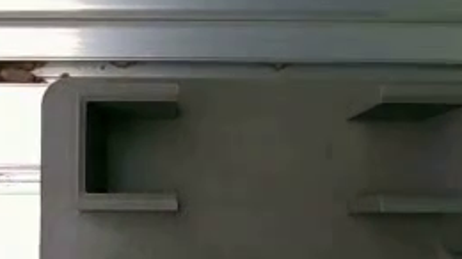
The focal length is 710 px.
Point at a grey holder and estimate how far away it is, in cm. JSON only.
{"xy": [427, 130], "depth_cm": 24.4}
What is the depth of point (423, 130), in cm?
24.7
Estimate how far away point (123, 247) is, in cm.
25.1
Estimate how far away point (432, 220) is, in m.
0.247
